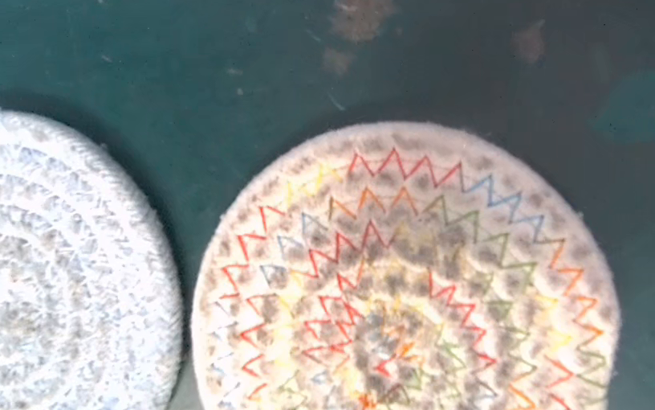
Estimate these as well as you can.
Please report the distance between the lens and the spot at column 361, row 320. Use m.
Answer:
0.138 m.
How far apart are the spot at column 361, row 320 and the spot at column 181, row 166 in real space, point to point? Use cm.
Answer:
6.1 cm.
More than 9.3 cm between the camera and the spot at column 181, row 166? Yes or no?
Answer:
Yes.
